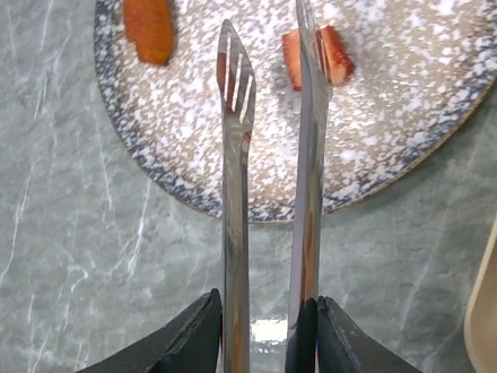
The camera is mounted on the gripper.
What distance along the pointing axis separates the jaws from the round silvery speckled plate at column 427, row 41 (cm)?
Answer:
~15.4 cm
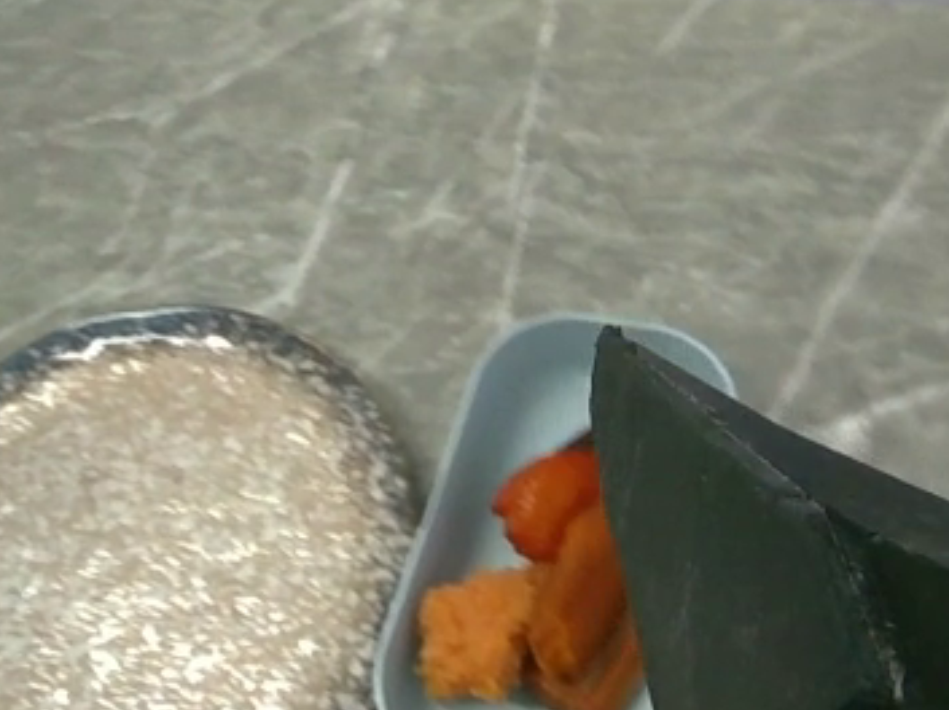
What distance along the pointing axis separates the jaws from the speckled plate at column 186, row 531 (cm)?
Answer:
~11.3 cm
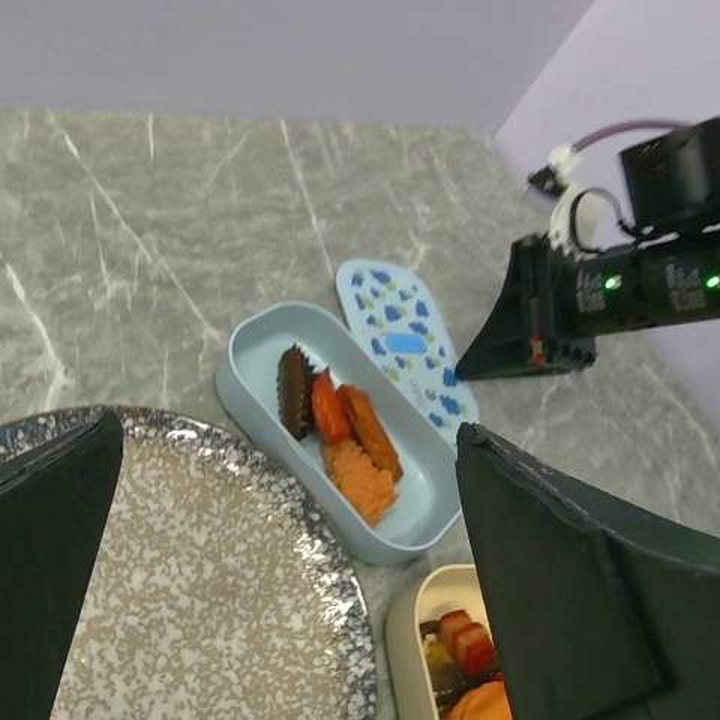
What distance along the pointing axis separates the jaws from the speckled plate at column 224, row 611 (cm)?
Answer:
~1.8 cm
